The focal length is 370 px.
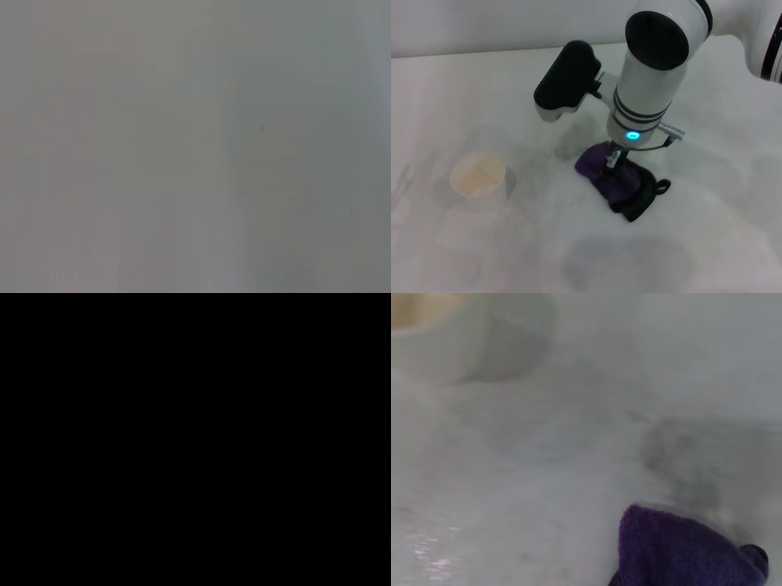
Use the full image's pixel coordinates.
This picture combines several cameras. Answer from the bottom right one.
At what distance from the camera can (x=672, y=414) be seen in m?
0.229

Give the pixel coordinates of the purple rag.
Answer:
(678,552)

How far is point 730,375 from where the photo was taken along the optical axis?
23.7cm

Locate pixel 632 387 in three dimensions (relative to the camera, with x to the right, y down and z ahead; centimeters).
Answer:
(2.6, -3.3, 23.0)

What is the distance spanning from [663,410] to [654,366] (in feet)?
0.094

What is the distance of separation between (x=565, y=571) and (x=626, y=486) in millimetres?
59

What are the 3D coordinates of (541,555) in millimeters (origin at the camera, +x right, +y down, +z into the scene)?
(-27, 64, 207)

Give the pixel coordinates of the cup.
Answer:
[434, 336]

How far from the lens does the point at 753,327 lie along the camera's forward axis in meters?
0.240

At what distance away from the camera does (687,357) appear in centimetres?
23.6

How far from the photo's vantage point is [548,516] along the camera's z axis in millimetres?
211

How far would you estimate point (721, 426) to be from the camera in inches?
9.08

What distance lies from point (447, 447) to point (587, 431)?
0.081 m

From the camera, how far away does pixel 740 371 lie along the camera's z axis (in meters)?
0.238

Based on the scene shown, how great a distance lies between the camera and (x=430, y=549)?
0.202 meters

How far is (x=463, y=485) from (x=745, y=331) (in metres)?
0.198
